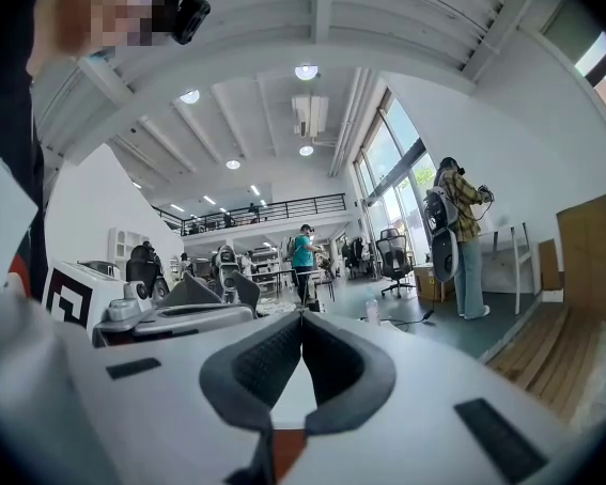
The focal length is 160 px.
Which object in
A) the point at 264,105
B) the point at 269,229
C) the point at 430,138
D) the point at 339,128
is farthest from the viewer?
the point at 269,229

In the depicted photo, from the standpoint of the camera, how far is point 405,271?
236.9 cm

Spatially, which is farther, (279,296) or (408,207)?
(279,296)

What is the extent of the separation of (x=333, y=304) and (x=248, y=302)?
1914 millimetres

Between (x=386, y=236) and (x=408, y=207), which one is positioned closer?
(x=386, y=236)

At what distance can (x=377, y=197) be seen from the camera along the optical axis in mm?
4453

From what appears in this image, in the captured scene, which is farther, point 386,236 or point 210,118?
point 210,118

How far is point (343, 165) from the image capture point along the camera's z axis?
5989 mm

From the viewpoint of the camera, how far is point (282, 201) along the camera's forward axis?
21.866ft

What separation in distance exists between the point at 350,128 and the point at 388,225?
3.211m

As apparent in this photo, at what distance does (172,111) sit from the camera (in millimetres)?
3336

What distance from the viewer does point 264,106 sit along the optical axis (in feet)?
13.210

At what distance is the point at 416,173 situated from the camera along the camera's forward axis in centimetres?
282.0

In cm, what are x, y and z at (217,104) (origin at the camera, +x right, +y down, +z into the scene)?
(-272.4, -438.2, 373.6)

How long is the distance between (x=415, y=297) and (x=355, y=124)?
479.9cm

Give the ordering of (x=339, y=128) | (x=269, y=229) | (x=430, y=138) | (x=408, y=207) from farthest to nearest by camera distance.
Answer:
1. (x=269, y=229)
2. (x=339, y=128)
3. (x=408, y=207)
4. (x=430, y=138)

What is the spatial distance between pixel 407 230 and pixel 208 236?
7.102 m

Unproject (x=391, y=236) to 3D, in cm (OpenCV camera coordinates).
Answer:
(144.1, -8.6, 243.1)

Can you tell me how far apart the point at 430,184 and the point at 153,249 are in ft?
14.252

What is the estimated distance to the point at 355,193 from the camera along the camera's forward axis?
5496mm

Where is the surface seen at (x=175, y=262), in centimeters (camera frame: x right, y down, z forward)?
(-374.6, 62.2, 401.8)

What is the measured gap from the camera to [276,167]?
666.8cm

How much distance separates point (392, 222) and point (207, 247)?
701.5cm
